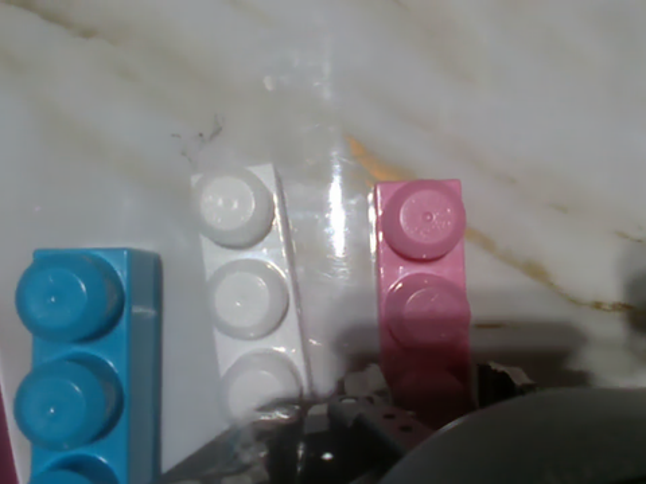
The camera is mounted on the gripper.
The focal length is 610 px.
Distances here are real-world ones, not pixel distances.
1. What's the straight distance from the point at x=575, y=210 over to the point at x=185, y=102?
I'd say 158 millimeters.
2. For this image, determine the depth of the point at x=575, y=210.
It's roughly 235 millimeters from the lens.
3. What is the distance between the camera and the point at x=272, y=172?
The depth is 220 millimeters.
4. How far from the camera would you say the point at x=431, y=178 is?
Maybe 237 millimeters.
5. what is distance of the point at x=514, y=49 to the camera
Estimated at 240 millimeters.
